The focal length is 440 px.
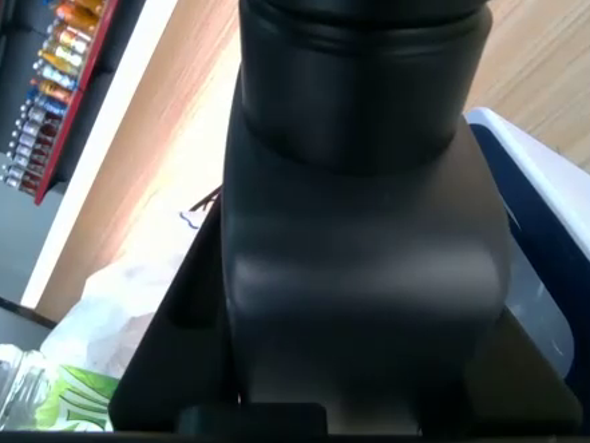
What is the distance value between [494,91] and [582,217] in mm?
155

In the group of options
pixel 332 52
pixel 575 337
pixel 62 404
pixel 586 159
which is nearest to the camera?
pixel 332 52

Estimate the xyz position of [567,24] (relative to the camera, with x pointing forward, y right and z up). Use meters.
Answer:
(0.209, 0.130, 0.094)

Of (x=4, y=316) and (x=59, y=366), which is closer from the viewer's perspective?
(x=59, y=366)

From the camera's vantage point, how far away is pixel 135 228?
62.4 centimetres

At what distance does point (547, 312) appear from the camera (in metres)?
0.105

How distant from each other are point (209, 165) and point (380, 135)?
49.9 cm

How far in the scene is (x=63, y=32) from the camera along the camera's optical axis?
1680 mm

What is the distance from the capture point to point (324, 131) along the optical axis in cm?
5.9

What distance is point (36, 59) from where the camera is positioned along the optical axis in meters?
1.784

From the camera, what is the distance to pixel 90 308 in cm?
34.3

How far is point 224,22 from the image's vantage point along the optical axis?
1.369ft

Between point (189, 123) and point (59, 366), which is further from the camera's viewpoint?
point (189, 123)

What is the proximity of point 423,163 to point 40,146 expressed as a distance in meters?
2.245

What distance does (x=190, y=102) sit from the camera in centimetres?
47.8

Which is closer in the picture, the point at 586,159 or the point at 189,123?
the point at 586,159

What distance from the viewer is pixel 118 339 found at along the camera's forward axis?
322 millimetres

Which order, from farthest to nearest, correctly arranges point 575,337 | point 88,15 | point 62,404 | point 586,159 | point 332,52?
point 88,15, point 62,404, point 586,159, point 575,337, point 332,52

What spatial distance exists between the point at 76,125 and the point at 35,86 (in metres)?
0.228

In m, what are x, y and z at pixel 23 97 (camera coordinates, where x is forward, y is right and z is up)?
(1.885, -1.189, 0.546)

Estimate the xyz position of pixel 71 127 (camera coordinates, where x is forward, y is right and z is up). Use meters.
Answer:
(1.941, -1.002, 0.421)

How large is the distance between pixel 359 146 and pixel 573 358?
0.075m

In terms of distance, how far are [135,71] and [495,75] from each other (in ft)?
0.960
